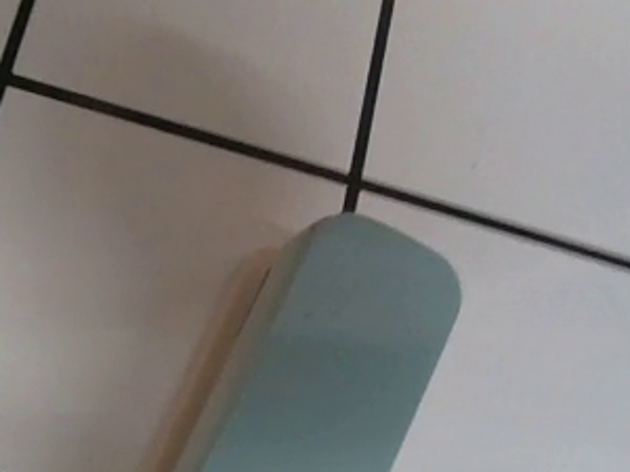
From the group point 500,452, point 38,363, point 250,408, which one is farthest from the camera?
point 500,452

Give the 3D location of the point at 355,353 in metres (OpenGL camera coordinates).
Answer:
(0.008, -0.025, -0.175)

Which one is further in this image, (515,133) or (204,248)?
(515,133)

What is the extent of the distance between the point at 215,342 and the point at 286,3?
103 mm

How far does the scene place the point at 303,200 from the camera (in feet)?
0.75

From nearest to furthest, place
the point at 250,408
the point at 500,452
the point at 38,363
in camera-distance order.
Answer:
the point at 250,408 < the point at 38,363 < the point at 500,452

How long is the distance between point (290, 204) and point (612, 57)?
0.12 metres

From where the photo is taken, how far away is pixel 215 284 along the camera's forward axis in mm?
215

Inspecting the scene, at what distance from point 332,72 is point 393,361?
100 mm

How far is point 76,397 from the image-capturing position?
195mm

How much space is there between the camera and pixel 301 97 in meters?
0.24

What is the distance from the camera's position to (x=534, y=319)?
24.0 cm

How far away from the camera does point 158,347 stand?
0.674 ft

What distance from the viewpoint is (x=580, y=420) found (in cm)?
23.6

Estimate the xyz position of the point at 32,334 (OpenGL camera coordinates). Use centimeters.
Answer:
(-6.9, -2.4, -19.6)

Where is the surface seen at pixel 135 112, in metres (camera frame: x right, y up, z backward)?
(-0.049, 0.033, -0.222)

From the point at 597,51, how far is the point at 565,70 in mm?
14

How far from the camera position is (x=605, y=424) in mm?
238

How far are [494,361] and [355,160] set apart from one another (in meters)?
0.07

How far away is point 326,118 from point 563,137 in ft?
0.25

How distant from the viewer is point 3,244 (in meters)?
0.20

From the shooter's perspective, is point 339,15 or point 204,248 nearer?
point 204,248

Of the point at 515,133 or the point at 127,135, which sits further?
the point at 515,133
